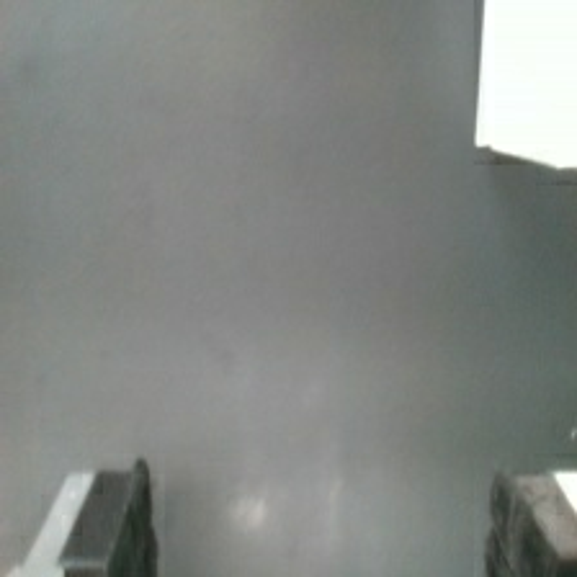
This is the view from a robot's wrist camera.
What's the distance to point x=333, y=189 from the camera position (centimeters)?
about 15 centimeters

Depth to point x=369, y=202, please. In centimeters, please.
about 16 centimeters

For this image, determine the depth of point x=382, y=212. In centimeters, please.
about 16 centimeters

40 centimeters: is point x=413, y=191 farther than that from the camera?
no

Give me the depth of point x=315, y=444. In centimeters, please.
about 17 centimeters

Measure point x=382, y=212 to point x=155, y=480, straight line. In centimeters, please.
about 11 centimeters

